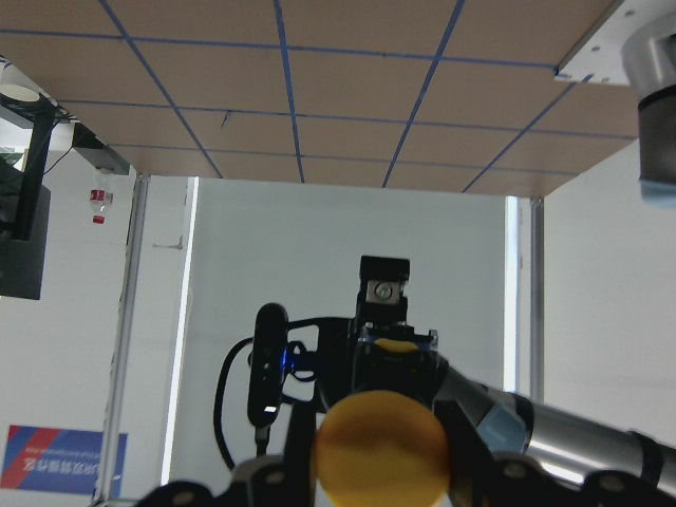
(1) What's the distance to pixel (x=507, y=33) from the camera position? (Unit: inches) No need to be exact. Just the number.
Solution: 27
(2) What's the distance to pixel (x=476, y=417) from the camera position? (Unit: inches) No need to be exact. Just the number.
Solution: 17
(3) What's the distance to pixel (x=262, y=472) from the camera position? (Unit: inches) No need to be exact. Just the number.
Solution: 4
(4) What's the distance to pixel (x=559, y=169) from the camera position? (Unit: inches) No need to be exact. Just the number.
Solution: 48
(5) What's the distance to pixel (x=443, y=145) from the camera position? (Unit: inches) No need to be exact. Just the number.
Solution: 44
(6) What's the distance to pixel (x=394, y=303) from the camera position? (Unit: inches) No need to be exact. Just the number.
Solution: 11
